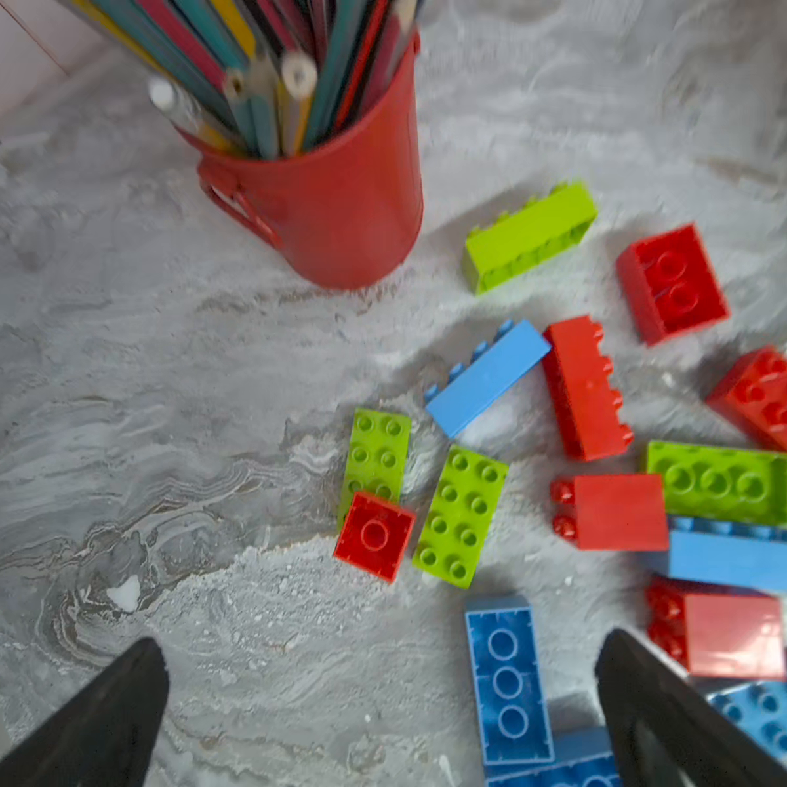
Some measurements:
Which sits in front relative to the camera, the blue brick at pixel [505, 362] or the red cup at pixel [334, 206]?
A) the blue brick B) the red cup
B) the red cup
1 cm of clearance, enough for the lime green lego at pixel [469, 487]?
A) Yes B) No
B) No
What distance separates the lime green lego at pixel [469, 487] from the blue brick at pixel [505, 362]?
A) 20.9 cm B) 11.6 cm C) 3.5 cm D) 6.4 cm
D) 6.4 cm
